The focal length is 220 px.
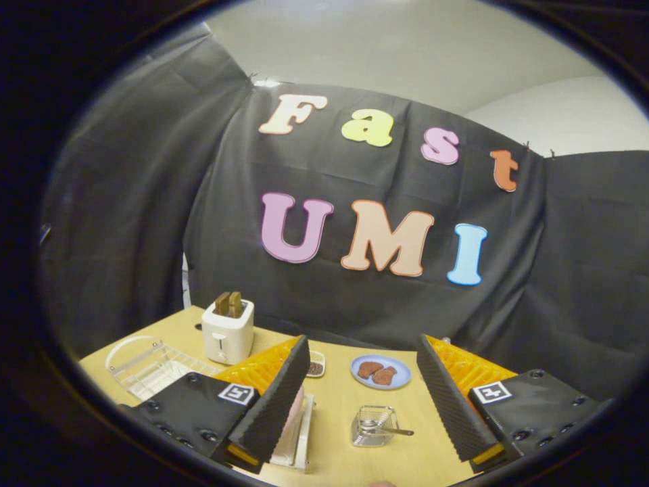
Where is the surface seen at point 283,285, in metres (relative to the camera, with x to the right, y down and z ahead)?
(-0.181, 0.202, 0.934)

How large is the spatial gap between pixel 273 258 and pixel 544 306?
51.04 inches

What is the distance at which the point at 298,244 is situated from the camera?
3.051 ft

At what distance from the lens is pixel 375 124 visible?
91.4cm

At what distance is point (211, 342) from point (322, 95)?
4.305ft

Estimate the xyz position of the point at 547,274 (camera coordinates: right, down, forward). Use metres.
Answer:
(1.058, 0.162, 0.644)

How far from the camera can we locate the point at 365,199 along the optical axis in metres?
0.91

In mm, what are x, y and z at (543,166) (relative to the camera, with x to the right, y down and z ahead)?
(1296, -596, 766)

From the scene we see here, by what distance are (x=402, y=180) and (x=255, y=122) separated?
81.1cm

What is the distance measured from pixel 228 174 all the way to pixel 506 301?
1.52 meters

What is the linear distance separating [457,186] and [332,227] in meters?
0.62

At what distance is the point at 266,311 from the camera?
0.94 m

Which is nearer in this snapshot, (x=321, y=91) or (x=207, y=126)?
(x=207, y=126)

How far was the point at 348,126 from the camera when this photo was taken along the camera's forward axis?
3.030 feet

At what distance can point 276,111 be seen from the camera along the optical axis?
94.3 cm

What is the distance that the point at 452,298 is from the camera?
2.766 feet

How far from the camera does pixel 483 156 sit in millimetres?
854

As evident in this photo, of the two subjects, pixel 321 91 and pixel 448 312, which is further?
pixel 321 91

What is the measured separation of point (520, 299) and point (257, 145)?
1.59m

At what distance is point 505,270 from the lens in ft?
2.55
